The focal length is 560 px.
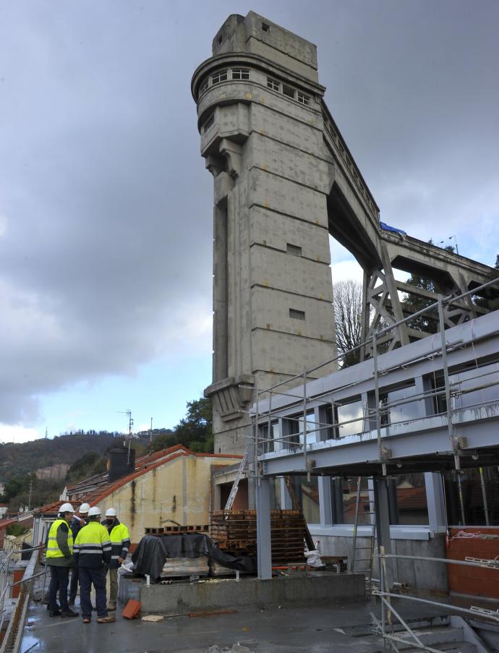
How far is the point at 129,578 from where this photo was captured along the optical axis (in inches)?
463

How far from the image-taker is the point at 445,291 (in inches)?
1735

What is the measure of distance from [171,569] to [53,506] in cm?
1589

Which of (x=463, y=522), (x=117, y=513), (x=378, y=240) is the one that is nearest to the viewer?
(x=463, y=522)

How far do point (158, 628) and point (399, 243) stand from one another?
33.6 meters

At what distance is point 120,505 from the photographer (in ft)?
74.3

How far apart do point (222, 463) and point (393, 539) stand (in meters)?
11.9

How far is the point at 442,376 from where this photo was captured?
11609 mm

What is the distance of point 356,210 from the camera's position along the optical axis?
115 ft

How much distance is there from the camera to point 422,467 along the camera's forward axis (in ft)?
33.6

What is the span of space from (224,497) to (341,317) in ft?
87.7

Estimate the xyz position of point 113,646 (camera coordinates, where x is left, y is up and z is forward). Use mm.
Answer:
(2027, -4764, 8367)

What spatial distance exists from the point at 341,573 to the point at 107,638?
19.4 feet

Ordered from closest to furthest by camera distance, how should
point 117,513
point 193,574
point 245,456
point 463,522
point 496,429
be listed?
1. point 496,429
2. point 193,574
3. point 463,522
4. point 245,456
5. point 117,513

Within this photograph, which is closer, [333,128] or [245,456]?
[245,456]

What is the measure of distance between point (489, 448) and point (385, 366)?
14.7ft

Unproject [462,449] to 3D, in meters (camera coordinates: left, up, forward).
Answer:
(-2.80, -1.62, 7.40)

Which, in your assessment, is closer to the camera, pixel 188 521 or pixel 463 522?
pixel 463 522

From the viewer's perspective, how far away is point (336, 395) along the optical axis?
14.2 metres

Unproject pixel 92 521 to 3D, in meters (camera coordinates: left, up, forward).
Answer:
(2.81, -3.51, 10.11)

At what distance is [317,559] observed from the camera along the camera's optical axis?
44.0ft

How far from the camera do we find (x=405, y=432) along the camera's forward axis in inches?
327
